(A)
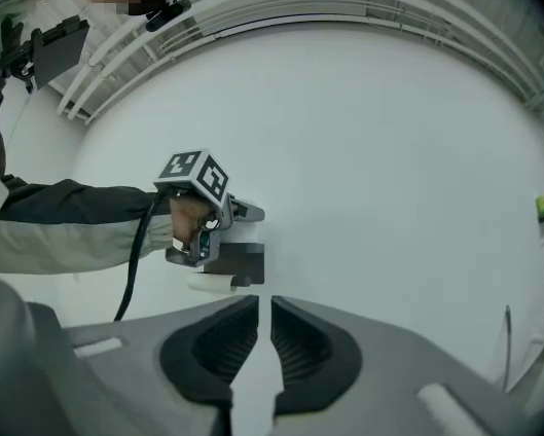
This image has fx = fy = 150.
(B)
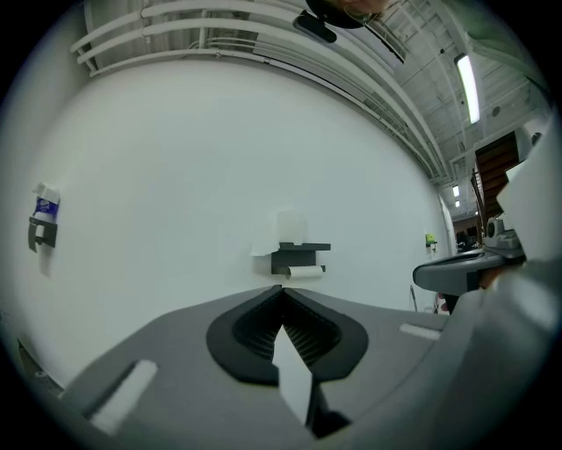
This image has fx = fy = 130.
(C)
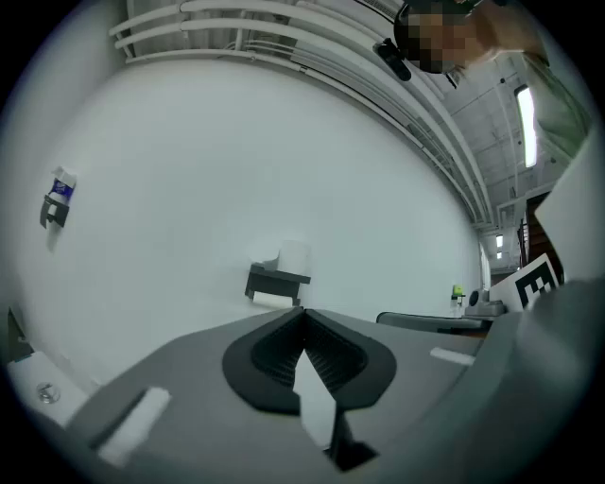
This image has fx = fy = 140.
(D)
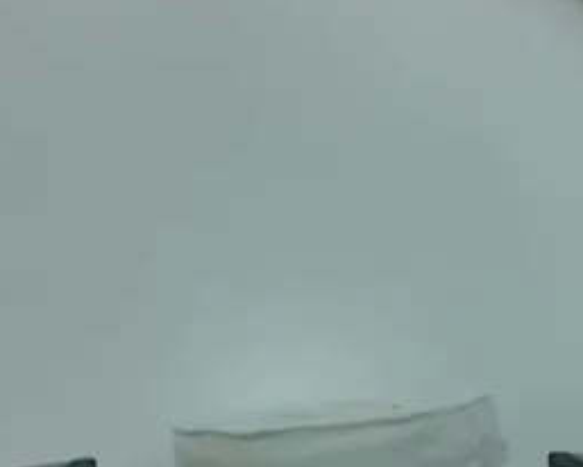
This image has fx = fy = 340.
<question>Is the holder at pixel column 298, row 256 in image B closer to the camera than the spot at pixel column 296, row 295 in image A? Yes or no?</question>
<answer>No.</answer>
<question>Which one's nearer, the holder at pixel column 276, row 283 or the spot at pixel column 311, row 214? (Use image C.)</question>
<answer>holder at pixel column 276, row 283</answer>
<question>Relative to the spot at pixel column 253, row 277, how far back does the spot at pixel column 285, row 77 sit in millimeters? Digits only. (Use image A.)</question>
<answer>144</answer>
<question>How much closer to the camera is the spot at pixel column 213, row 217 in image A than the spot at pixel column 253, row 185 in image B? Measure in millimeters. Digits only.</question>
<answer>234</answer>
